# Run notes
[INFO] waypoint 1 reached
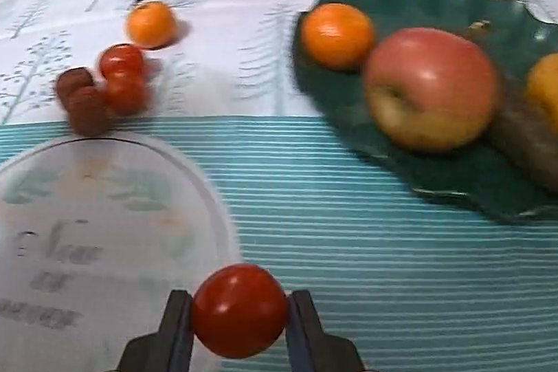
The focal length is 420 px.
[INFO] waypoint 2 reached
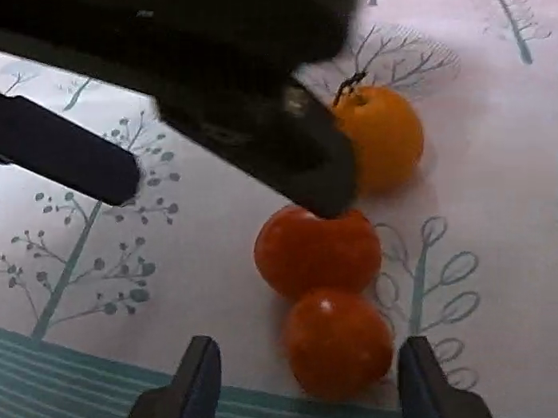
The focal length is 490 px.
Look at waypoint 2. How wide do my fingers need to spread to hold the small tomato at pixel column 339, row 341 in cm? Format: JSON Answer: {"estimate_cm": 3}
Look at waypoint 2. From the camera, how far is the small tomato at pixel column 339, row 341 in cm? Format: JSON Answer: {"estimate_cm": 12}
